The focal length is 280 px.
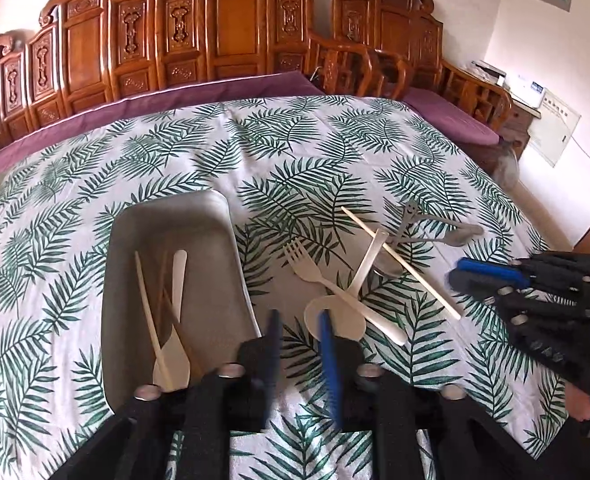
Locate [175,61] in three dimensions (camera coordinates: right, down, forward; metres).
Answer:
(-0.512, -0.764, 0.911)

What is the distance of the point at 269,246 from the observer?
11.50 inches

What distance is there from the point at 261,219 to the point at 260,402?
0.856 feet

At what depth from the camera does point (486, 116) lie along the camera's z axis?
1.027 metres

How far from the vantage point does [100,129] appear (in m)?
0.473

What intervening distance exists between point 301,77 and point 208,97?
41.7cm

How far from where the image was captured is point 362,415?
6.5cm

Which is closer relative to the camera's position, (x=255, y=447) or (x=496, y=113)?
(x=255, y=447)

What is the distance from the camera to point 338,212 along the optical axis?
340 millimetres

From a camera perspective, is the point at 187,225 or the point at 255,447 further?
the point at 187,225

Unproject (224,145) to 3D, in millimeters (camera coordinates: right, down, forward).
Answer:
(-117, -158, 428)

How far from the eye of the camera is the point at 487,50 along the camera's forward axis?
1247 mm

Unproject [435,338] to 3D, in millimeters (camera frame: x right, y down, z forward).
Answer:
(139, 97, 234)

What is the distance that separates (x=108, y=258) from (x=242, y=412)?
204 millimetres

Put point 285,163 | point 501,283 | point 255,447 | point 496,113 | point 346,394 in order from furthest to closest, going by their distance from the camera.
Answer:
1. point 496,113
2. point 285,163
3. point 255,447
4. point 501,283
5. point 346,394

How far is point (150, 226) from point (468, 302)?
366 mm

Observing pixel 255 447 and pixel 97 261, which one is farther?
pixel 97 261

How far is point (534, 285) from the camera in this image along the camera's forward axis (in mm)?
135

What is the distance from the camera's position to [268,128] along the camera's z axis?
47.4cm

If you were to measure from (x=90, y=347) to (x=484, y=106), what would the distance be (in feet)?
5.301

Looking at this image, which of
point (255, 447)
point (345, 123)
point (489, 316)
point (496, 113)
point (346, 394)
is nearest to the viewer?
point (346, 394)

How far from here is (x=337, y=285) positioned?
0.883 ft

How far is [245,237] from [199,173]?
13.9 centimetres
